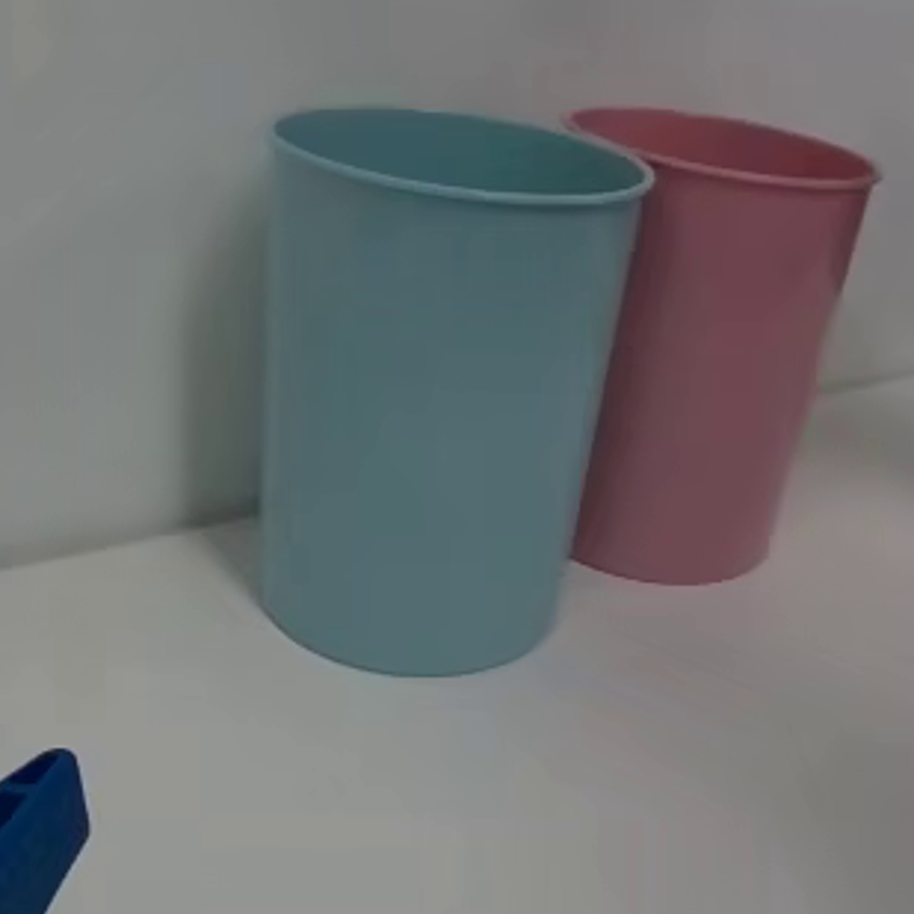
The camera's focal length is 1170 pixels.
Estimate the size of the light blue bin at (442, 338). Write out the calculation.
Actual span ≈ 26.4 cm
Edge pixels: (437, 672), (464, 116)
Span in pixels = √((464 - 437)² + (672 - 116)²) = 557 px
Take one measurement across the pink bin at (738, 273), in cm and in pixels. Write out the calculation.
Actual span ≈ 25.7 cm
Edge pixels: (723, 119), (723, 578)
Span in pixels = 578 - 119 = 459 px
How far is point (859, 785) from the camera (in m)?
0.473
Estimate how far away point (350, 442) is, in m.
0.463
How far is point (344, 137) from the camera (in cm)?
54.0
